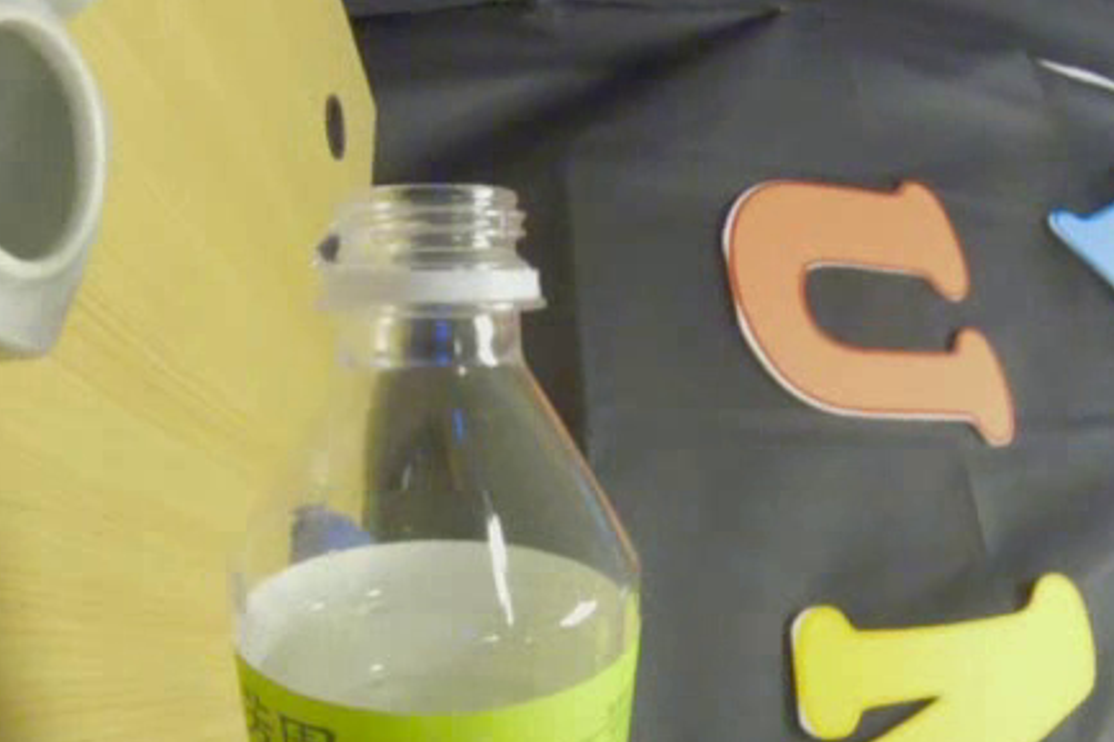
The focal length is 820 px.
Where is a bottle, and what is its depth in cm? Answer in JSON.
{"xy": [435, 566], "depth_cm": 10.0}
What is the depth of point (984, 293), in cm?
69.9
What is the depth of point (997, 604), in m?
0.563
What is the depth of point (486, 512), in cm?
10.3
